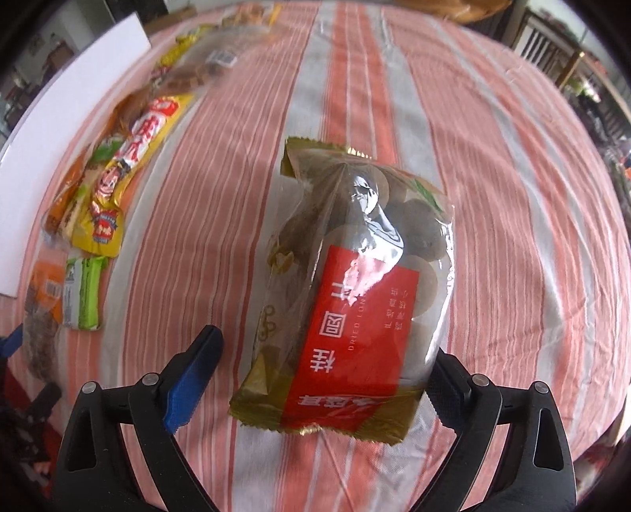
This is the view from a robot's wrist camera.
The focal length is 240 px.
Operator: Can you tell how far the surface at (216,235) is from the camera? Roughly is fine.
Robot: Roughly 0.13 meters from the viewpoint.
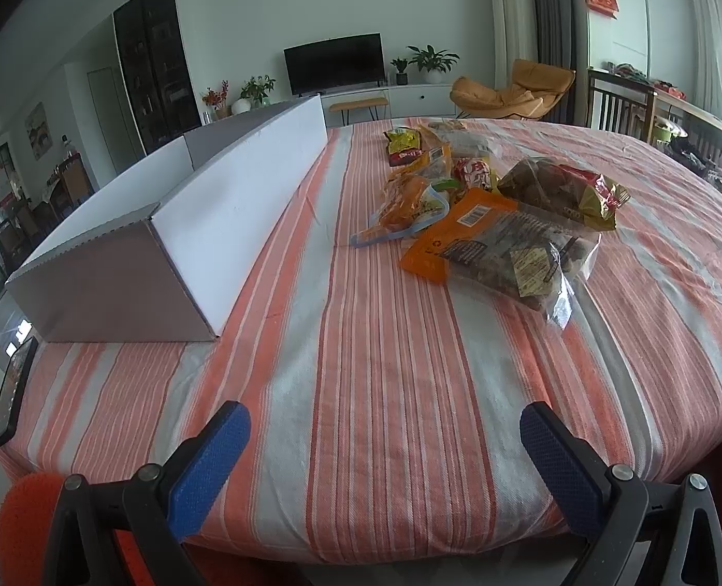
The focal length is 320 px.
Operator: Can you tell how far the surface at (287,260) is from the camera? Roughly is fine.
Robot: Roughly 0.27 meters from the viewpoint.
